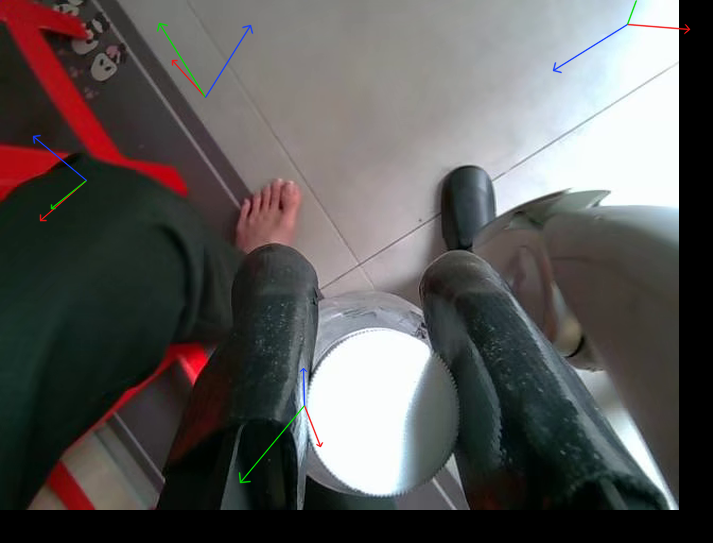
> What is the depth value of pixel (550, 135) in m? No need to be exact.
0.60
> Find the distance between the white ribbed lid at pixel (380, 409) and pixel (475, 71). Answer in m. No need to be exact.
0.61
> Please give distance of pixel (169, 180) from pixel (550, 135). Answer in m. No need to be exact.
0.55
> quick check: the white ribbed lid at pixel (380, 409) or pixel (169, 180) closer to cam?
white ribbed lid at pixel (380, 409)
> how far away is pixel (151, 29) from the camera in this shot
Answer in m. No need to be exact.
0.65
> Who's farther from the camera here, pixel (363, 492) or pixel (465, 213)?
pixel (465, 213)
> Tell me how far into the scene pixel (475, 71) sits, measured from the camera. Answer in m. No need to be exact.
0.59
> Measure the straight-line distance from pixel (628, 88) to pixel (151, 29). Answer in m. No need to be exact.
0.69
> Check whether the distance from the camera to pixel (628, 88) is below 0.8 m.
yes
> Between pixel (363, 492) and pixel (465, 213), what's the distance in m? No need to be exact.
0.55
